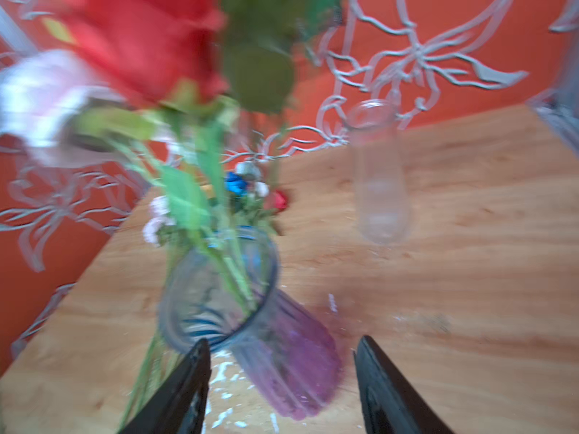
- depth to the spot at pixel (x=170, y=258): 591 millimetres.
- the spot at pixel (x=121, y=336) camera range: 485 millimetres.
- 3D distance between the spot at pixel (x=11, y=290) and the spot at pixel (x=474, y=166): 1073 millimetres.
